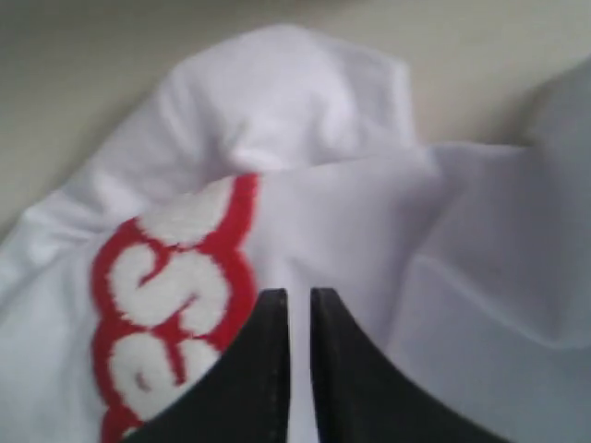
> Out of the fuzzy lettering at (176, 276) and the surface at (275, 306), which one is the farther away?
fuzzy lettering at (176, 276)
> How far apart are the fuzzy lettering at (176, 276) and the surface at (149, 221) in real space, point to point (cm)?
3.0
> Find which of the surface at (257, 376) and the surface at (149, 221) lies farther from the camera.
surface at (149, 221)
